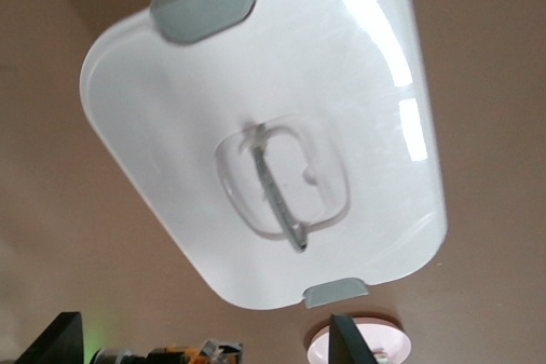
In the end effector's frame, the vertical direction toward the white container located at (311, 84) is up.
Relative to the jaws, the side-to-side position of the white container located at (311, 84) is 6.5 cm to the right.
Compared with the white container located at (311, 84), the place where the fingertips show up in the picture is lower.
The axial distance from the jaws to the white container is 13.6 cm.
